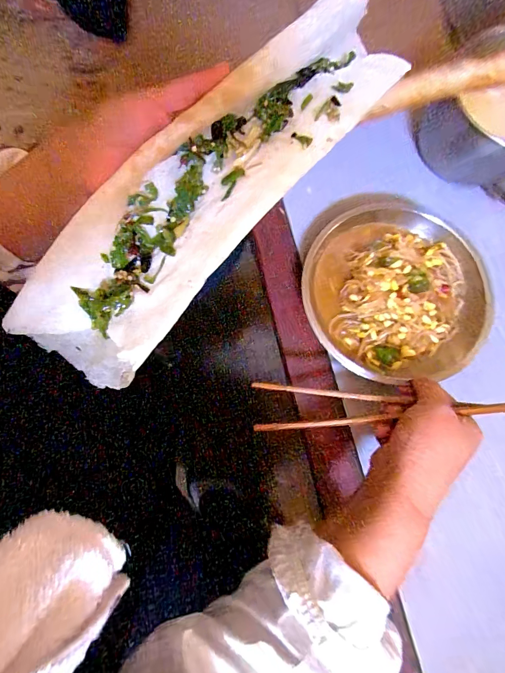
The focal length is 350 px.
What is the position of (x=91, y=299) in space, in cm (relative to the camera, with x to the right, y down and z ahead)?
(-12.0, -2.9, 24.0)

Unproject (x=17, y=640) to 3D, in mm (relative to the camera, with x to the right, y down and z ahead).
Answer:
(-106, 132, 164)

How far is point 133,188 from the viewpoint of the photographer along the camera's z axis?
231 millimetres

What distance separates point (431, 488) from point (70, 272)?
312 mm

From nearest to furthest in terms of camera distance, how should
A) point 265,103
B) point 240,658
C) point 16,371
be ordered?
point 265,103, point 240,658, point 16,371

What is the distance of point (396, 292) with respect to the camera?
0.389 meters

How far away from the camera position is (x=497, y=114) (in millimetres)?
376

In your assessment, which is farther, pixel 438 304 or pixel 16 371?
pixel 438 304

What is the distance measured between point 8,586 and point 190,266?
0.192 meters

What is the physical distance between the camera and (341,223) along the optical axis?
1.274ft

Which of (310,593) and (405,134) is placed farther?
(405,134)

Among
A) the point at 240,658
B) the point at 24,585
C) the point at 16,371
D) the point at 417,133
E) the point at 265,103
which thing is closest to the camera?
the point at 24,585

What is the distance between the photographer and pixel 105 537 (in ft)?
0.730

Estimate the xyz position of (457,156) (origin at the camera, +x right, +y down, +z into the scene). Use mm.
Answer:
(240, -219, 418)

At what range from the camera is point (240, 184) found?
23.4 centimetres

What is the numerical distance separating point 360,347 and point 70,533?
0.312 meters

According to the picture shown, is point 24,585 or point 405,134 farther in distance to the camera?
point 405,134

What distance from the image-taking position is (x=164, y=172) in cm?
23.3

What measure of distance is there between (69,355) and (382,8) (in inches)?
18.31

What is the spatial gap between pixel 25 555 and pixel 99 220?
0.201m

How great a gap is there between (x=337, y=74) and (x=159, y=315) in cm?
21.9

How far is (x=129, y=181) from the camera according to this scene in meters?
0.224

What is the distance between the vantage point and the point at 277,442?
416 millimetres
